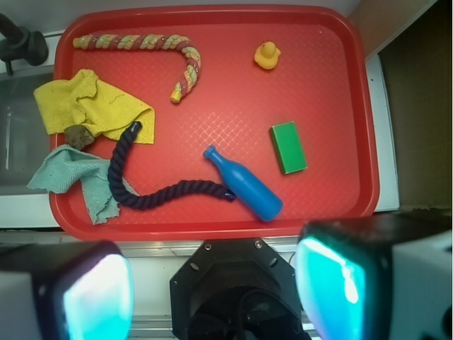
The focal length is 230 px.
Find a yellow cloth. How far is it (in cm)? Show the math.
Location: (65, 108)
Edges: (35, 98), (154, 110)
Span in pixels = √((154 − 35)² + (110 − 98)²) = 120 px
Real span ≈ 15.7 cm
Depth = focal length × real span / span in pixels = 230 × 15.7 / 120 = 30.1 cm
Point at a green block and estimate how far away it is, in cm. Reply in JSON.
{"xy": [284, 134], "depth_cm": 29.6}
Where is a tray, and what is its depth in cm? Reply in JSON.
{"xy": [316, 88], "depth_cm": 31.4}
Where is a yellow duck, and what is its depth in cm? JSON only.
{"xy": [266, 54], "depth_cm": 29.9}
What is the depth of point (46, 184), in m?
0.277
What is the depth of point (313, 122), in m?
0.310
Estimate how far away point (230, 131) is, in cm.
30.6
